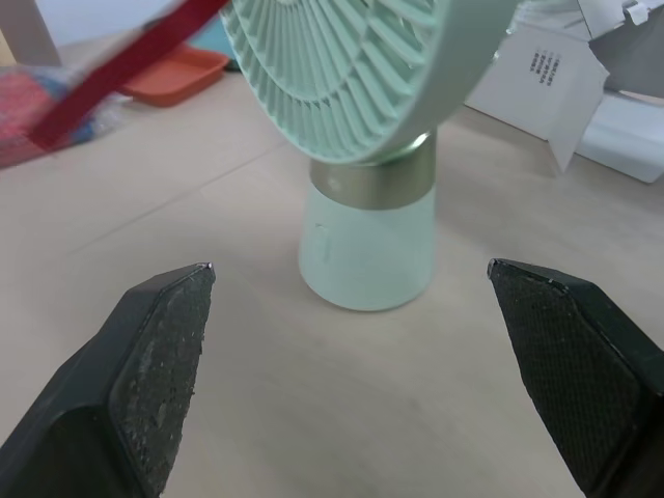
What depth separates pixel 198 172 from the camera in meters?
0.331

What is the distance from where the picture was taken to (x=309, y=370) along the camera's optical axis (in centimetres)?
20.4

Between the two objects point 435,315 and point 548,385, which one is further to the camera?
point 435,315

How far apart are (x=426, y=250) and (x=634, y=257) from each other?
146 millimetres

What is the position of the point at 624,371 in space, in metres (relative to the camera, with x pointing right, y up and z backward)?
(0.043, -0.018, -0.060)

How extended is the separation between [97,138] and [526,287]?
0.404 meters

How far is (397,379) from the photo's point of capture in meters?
0.200

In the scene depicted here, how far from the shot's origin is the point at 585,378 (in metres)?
0.067

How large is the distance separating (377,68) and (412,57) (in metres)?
0.016

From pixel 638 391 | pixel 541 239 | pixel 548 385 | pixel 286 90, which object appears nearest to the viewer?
pixel 638 391

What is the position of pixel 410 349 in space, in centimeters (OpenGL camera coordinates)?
(4.0, -5.2, -21.3)

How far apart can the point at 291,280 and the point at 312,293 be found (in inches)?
0.66

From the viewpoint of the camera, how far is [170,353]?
7.3 centimetres

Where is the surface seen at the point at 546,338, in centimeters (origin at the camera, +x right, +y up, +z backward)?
(4.1, -1.7, -7.9)

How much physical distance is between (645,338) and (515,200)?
0.867ft

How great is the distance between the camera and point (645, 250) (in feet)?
0.875

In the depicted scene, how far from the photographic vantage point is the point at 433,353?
210mm

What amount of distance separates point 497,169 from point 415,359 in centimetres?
20.5

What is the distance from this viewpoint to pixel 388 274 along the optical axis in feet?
0.723

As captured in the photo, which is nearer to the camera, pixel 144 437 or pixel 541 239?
pixel 144 437

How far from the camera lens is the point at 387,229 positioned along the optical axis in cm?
20.3

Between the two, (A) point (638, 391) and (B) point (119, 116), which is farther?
(B) point (119, 116)

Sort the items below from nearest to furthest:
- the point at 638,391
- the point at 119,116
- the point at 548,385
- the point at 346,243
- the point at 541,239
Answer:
1. the point at 638,391
2. the point at 548,385
3. the point at 346,243
4. the point at 541,239
5. the point at 119,116
